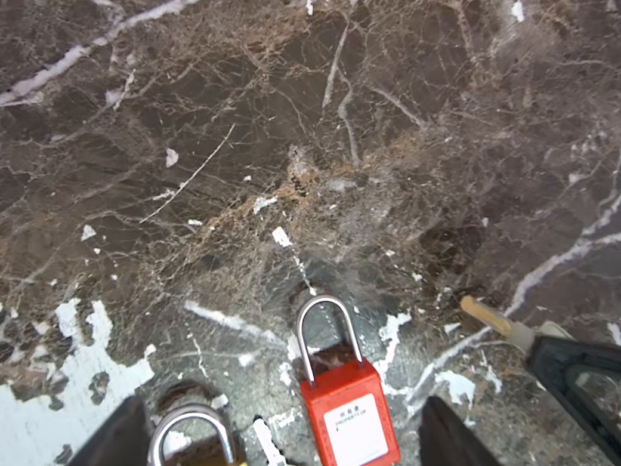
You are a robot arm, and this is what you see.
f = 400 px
**If the silver key at (x=272, y=449) is tapped gently on its right side as the camera sees it, so it shifts a bit, are the tan key at (x=488, y=318) and the silver key at (x=272, y=449) further apart or closer together afterwards?**
further apart

**Suppose a grasp at the current spot misses the tan key at (x=488, y=318). Seen from the camera, which side of the empty grasp is the tan key at (x=488, y=318) on, left or right?**
right

**If the photo is cropped starting at the upper edge, would the silver key at (x=272, y=449) be removed before the tan key at (x=488, y=318)?**
no

